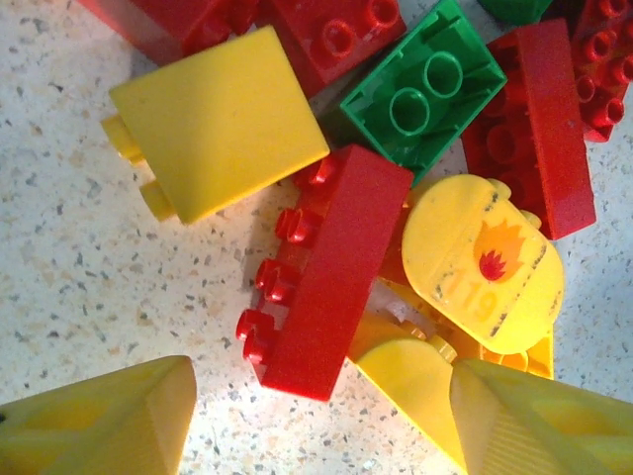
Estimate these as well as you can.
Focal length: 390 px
Prompt: Which way across the photo must the green brick near 418,99 be dragged so that it reaches the yellow lego near 221,123? Answer right or left.
Response: left

Prompt: Is the yellow lego near 221,123 skinnier than 2cm?
Response: no

